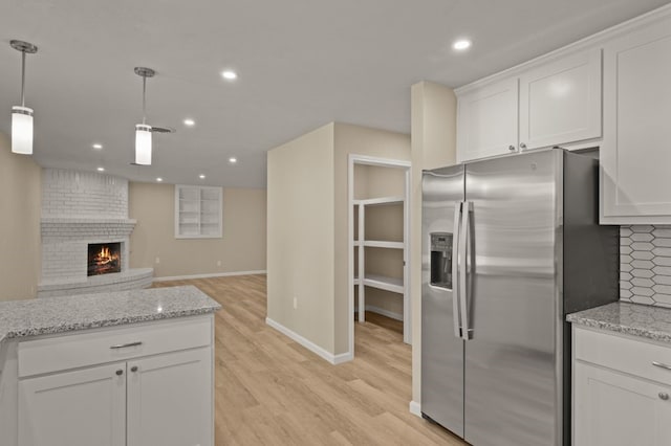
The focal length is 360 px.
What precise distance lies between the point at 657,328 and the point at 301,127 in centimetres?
333

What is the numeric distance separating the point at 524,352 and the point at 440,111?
70.0 inches

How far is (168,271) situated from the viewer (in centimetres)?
895

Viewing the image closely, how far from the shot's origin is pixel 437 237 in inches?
98.3

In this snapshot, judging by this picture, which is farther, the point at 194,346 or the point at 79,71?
the point at 79,71

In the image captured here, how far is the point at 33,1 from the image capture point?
1.74 metres

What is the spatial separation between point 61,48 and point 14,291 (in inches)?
168

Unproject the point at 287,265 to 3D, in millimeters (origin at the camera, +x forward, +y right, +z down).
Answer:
(4645, -611, 544)

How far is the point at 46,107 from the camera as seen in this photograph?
10.8 feet

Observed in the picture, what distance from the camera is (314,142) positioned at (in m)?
4.12

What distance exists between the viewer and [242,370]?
353 centimetres

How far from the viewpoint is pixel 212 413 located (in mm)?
2115

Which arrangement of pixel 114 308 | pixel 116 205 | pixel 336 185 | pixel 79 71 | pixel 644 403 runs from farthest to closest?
pixel 116 205, pixel 336 185, pixel 79 71, pixel 114 308, pixel 644 403

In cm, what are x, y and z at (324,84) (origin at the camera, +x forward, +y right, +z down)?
(279, -8, -107)

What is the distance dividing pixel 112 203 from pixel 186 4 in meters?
7.17

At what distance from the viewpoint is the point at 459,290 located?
2.25 metres

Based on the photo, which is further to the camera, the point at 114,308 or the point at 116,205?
the point at 116,205

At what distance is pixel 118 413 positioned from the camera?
187cm

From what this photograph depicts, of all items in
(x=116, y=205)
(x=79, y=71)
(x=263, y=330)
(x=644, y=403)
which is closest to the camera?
(x=644, y=403)

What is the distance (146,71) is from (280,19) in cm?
120

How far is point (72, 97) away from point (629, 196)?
4.08 metres

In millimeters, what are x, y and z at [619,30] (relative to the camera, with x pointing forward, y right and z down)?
(1969, 1540, -1045)

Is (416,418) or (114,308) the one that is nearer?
(114,308)
